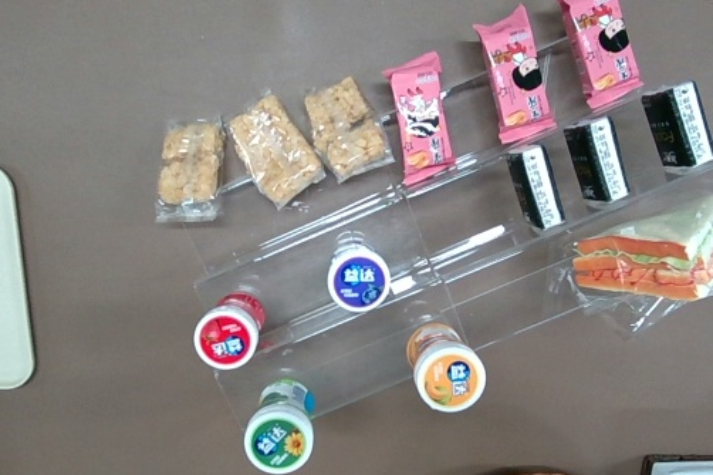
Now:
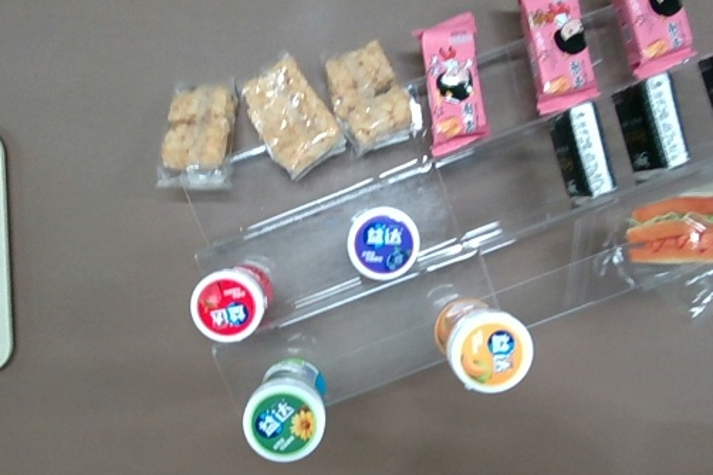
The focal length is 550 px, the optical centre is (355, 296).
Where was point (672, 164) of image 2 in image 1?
[614, 198]
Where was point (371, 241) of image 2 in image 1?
[348, 279]
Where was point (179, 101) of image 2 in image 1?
[172, 140]
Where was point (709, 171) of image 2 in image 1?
[645, 205]
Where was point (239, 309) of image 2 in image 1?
[236, 342]
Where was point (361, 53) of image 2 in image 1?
[337, 89]
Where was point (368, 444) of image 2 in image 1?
[356, 437]
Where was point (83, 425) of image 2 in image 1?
[102, 430]
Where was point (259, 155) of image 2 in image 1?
[246, 185]
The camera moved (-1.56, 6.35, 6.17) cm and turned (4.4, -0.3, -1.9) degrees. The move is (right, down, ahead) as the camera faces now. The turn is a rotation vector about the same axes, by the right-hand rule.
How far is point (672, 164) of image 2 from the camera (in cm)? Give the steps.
Same point in image 1: (614, 198)
Lens distortion: small
Without the rotation = (614, 198) rotated by (-4.4, 0.3, 1.9) degrees = (617, 249)
Disparity in y = 249 - 164 = 85 px
Pixels from centre = 249 - 296 = -47 px
Depth = (focal length * move down - pixels from centre * move ahead) / disparity = (550 * 6.35 - (-47) * 6.17) / 85 = (3492.5 - (-289.99)) / 85 = 3782.49 / 85 = 44.5 cm
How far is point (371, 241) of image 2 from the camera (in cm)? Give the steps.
Same point in image 1: (348, 279)
Lens distortion: small
Without the rotation = (348, 279) rotated by (-4.4, 0.3, 1.9) degrees = (351, 321)
Disparity in y = 321 - 241 = 80 px
Pixels from centre = 321 - 296 = 25 px
Depth = (focal length * move down - pixels from centre * move ahead) / disparity = (550 * 6.35 - 25 * 6.17) / 80 = (3492.5 - 154.25) / 80 = 3338.25 / 80 = 41.7 cm
